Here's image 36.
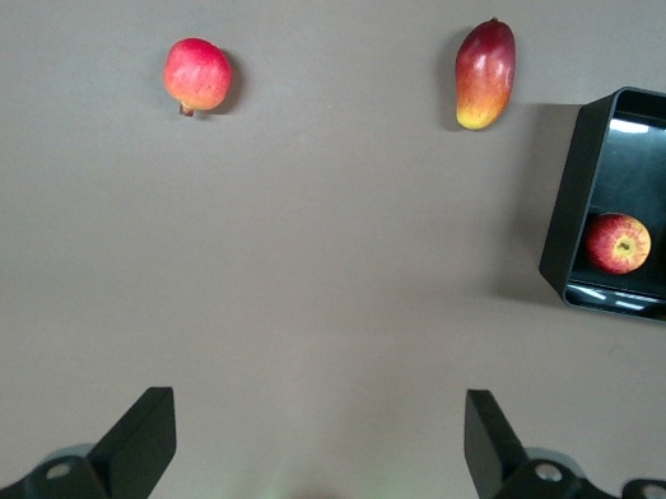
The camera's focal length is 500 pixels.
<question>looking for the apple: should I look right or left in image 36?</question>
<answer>right</answer>
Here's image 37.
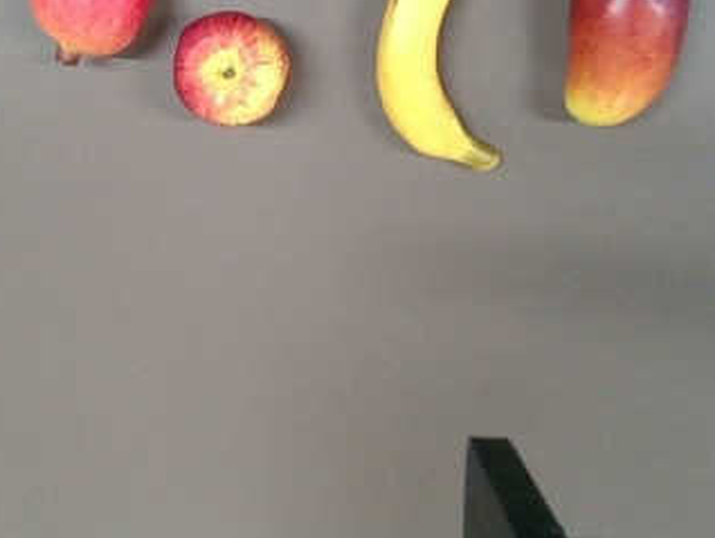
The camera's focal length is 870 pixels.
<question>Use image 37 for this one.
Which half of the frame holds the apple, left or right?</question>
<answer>left</answer>
